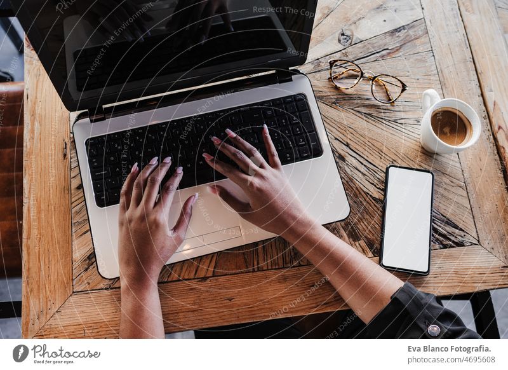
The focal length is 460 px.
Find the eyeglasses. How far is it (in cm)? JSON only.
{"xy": [377, 81], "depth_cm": 71.6}
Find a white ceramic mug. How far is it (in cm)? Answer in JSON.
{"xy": [430, 133], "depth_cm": 65.8}
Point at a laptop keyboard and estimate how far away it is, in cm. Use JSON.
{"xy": [199, 142], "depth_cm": 66.2}
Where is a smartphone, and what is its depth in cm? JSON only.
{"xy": [407, 220], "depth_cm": 66.9}
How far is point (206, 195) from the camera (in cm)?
66.1
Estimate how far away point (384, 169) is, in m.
0.696
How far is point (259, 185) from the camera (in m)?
0.662
